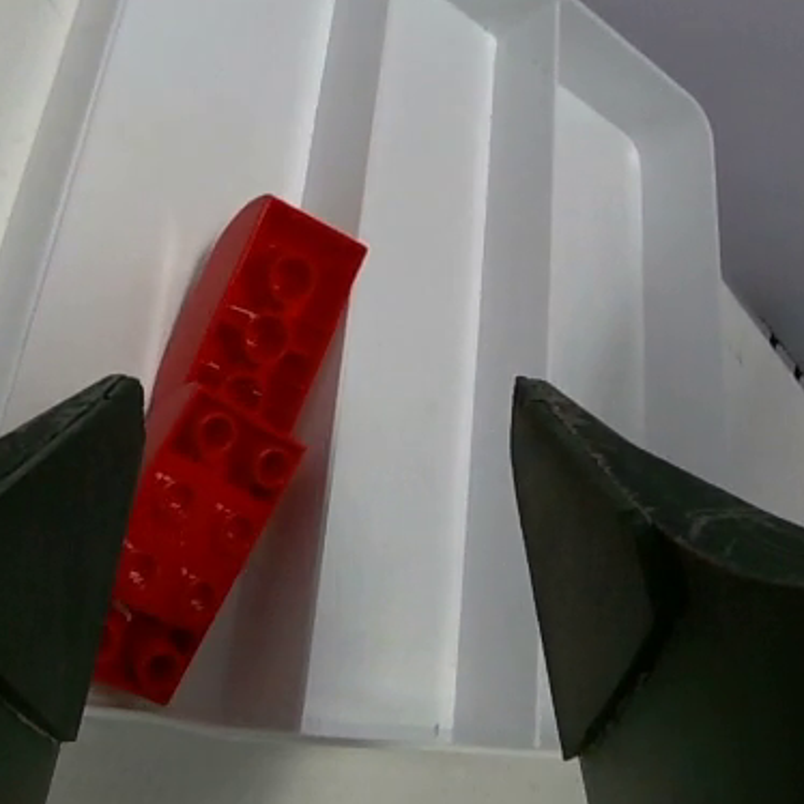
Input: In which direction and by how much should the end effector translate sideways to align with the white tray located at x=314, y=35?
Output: 0.9 centimetres to the left
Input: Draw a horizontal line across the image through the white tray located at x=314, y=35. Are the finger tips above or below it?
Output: Below
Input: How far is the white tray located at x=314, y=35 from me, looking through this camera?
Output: About 27.8 centimetres
